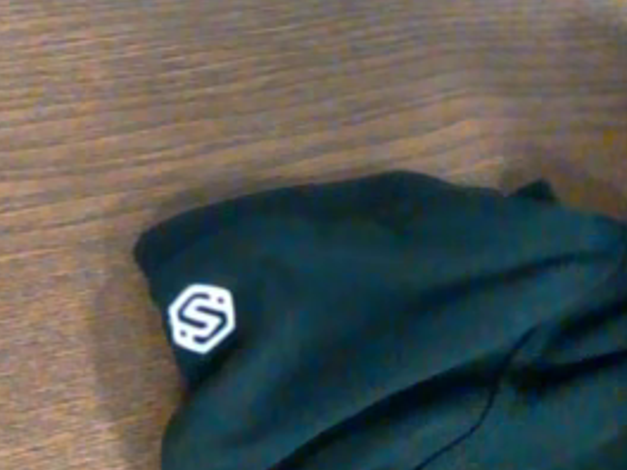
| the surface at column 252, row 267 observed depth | 21 centimetres. |
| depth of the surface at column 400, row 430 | 22 centimetres. |
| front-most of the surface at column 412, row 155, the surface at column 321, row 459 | The surface at column 321, row 459. |
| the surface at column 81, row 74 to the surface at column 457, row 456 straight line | 16 centimetres. |
